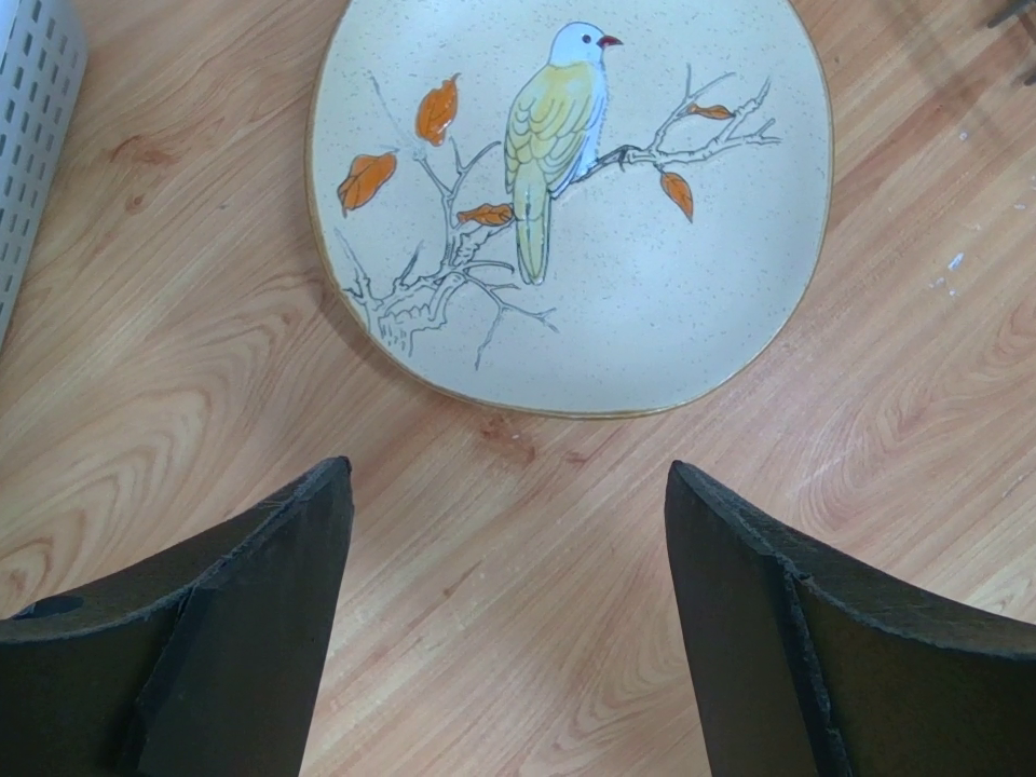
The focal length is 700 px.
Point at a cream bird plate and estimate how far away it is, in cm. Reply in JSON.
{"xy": [572, 149], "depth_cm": 27.7}
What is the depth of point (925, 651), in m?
0.056
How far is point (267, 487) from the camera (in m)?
0.282
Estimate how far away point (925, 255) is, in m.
0.300
